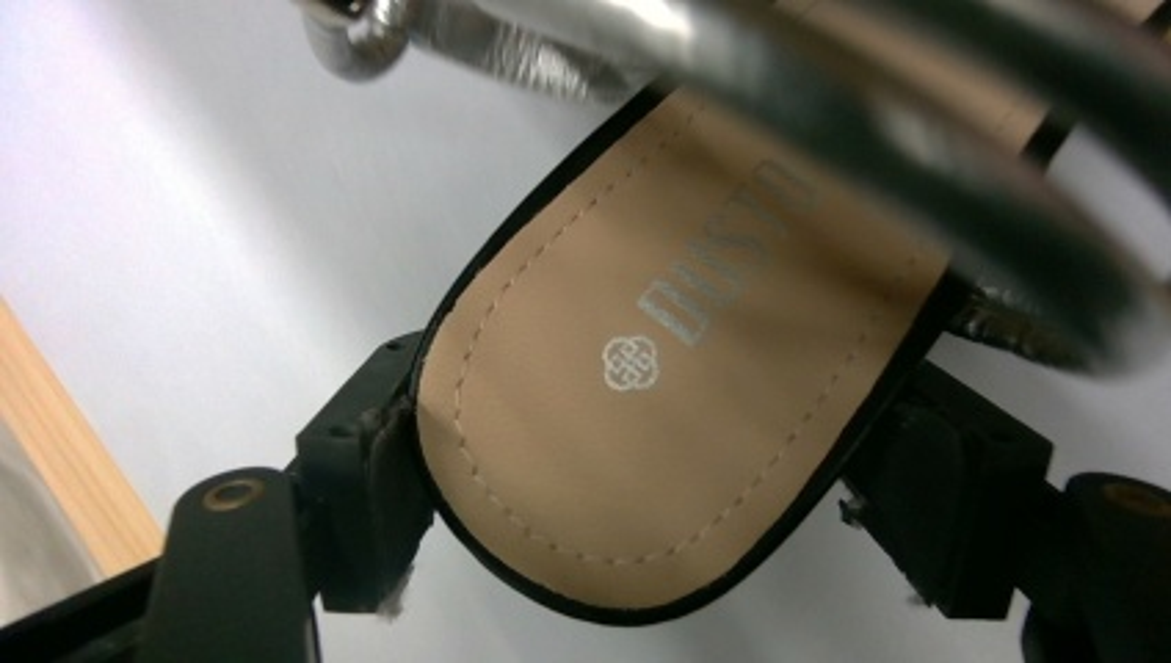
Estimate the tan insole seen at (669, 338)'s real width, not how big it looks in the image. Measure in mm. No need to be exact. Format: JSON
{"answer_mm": 48}
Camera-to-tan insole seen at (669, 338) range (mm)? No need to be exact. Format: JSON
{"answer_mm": 76}
